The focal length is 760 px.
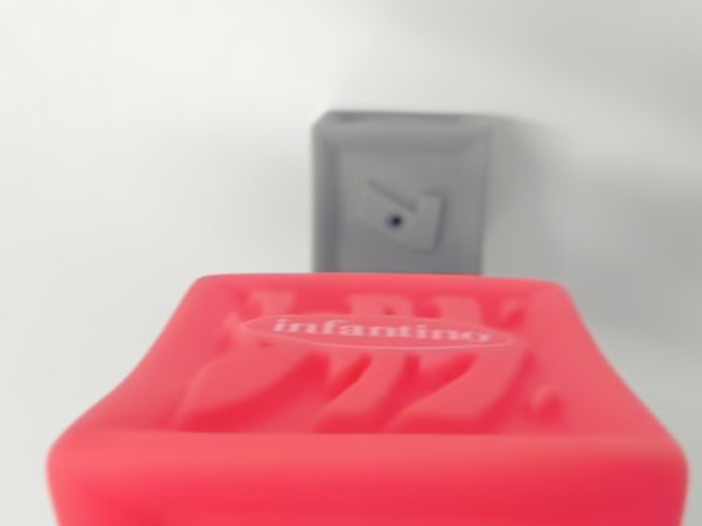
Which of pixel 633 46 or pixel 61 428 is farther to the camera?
pixel 61 428

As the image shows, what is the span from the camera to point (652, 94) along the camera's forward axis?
0.272 meters

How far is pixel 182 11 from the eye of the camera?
10.80 inches

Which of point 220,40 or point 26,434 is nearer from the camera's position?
point 220,40

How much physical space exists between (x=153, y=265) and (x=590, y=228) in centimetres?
16.7

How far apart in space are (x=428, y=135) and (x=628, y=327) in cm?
12.3

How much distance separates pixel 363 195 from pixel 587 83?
0.097 m

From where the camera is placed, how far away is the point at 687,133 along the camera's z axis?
27.4 centimetres

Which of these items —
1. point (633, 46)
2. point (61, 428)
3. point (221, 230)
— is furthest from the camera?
point (61, 428)

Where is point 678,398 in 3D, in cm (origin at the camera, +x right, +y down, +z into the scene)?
(13.1, 5.4, 30.1)

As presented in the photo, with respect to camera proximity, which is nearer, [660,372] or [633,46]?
[633,46]

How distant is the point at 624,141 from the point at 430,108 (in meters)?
0.072

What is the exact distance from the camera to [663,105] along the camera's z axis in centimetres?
27.2

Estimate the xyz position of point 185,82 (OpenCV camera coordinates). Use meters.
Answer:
(-0.059, -0.064, 0.280)

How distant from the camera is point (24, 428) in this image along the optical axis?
0.321 meters

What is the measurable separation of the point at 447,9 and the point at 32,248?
0.178 meters

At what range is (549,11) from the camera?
26.7 centimetres

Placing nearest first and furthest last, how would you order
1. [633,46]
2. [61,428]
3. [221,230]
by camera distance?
[633,46], [221,230], [61,428]

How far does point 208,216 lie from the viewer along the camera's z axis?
293 millimetres

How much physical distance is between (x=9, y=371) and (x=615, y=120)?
0.253 metres

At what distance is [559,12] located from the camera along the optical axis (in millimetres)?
267

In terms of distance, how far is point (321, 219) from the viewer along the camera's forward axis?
0.241 metres

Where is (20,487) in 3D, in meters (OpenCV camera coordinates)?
(-0.138, 0.094, 0.328)
